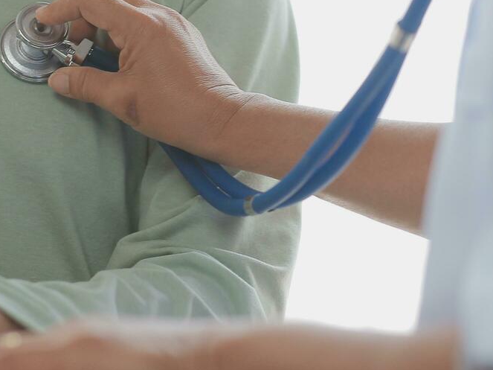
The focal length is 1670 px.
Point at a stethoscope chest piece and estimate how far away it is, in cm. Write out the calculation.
Pixel: (31, 45)
Edges: (27, 81), (36, 2)
Apparent span = √((36 − 27)² + (81 − 2)²) = 80 px
True span ≈ 4.8 cm
Depth = focal length × true span / apparent span = 1670 × 4.8 / 80 = 100.2 cm
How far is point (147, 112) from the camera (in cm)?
98.6
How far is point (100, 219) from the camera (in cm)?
101.9
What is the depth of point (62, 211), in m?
1.00
